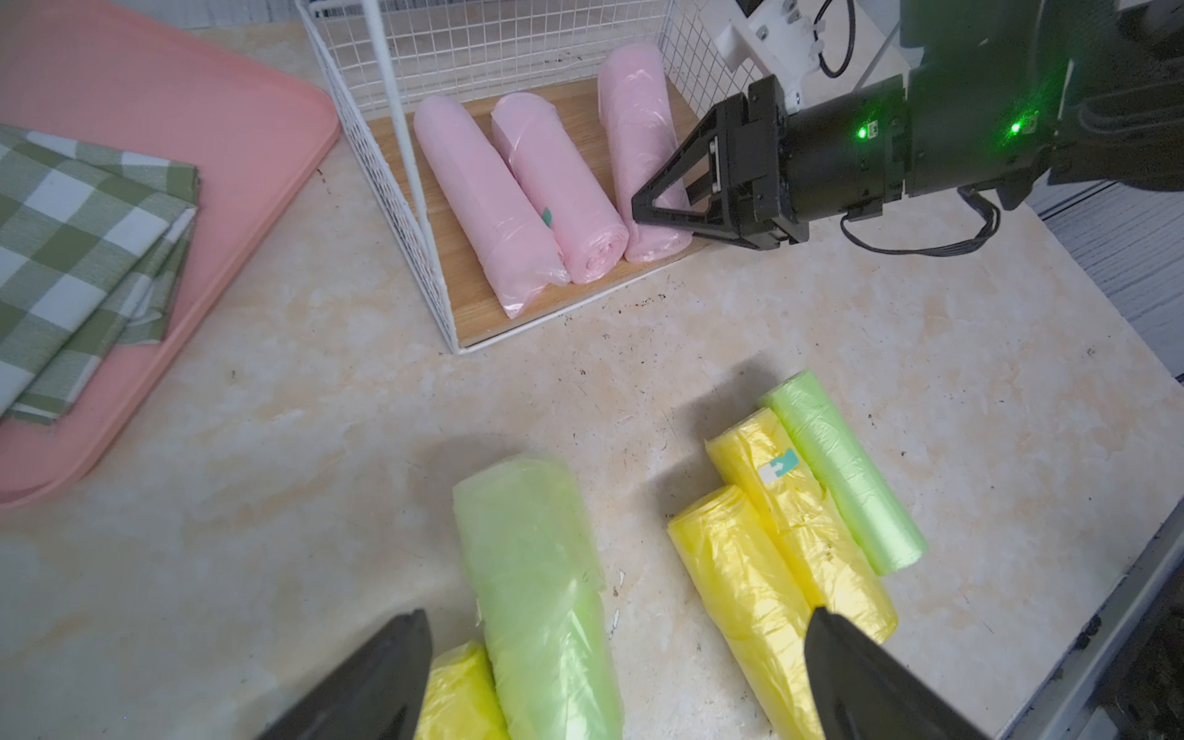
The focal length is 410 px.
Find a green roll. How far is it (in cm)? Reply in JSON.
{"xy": [538, 576], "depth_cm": 20.3}
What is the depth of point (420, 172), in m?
0.303
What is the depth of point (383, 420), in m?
0.251
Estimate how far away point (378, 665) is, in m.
0.074
